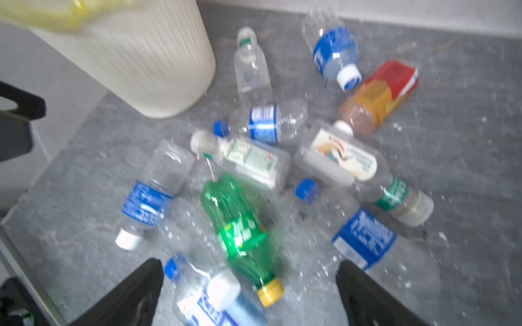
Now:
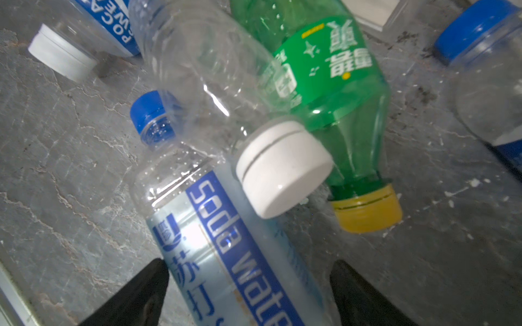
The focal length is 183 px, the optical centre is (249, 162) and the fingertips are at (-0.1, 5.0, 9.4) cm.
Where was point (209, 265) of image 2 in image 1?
out of view
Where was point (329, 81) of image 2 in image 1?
[236, 247]
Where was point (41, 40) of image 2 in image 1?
[120, 236]
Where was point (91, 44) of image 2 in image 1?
[140, 230]
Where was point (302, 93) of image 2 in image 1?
[228, 252]
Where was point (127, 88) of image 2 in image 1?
[157, 240]
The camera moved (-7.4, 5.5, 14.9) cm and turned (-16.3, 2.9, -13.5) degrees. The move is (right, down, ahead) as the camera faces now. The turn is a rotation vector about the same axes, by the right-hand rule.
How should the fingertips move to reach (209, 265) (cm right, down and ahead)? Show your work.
Same point in image 1: out of view, so can't triangulate
Estimated depth ≈ 7.9 cm
Right of the camera ≈ -1.7 cm
Down from the camera ≈ 4.2 cm
From the fingertips = (right, down, depth) - fingertips = (-1.7, 4.2, 7.9) - (-0.1, 5.0, 9.4) = (-1.6, -0.8, -1.5) cm
Between the fingers? maybe
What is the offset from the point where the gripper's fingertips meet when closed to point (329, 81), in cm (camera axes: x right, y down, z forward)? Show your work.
Same point in image 1: (236, 247)
Lens distortion: small
Without the rotation = (236, 247) rotated by (16.3, -2.9, 13.5) degrees = (216, 185)
Parallax in x = 216 - 329 = -113 px
Pixels from centre = 216 - 249 = -33 px
Depth = (focal length * move right - pixels from centre * move ahead) / parallax = (183 * (-7.4) - (-33) * 14.9) / (-113) = (-1354.2 - (-491.7)) / (-113) = -862.5 / (-113) = 7.6 cm
Right of the camera ≈ 3.3 cm
Down from the camera ≈ -3.2 cm
From the fingertips = (right, down, depth) - fingertips = (3.3, -3.2, 7.6) - (-0.1, 5.0, 9.4) = (3.4, -8.2, -1.8) cm
Between the fingers? no
